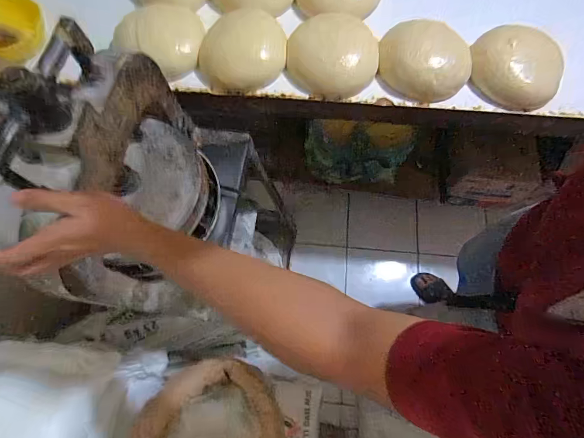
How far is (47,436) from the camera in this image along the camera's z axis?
789mm

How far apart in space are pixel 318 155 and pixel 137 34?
2.175 feet

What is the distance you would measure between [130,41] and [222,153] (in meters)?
0.342

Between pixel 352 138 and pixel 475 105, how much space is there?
497 mm

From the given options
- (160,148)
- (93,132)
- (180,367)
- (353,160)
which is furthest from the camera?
(353,160)

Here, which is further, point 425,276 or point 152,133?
point 425,276

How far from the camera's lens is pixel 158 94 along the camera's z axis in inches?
26.51

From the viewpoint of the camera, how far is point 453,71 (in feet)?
2.484

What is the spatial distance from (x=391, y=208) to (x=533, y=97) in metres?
0.789

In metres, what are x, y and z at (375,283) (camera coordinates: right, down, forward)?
(0.358, 0.279, 1.498)

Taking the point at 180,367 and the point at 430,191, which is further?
the point at 430,191

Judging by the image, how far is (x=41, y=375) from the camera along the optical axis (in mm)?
641

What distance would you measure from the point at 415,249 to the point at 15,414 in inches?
55.01

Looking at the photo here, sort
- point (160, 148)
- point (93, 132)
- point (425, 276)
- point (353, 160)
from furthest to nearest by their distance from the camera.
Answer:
point (425, 276)
point (353, 160)
point (160, 148)
point (93, 132)

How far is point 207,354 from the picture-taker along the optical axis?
1.067 metres

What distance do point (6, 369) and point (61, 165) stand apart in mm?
429

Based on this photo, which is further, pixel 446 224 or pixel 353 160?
pixel 446 224

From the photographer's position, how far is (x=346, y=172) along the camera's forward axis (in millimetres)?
1295

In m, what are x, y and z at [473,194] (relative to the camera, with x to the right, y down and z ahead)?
(0.655, -0.089, 1.255)

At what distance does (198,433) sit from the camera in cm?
72.5

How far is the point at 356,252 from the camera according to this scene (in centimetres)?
152.0

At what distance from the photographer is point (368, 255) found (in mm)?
1519

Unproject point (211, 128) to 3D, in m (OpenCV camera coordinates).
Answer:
(-0.201, -0.224, 0.867)
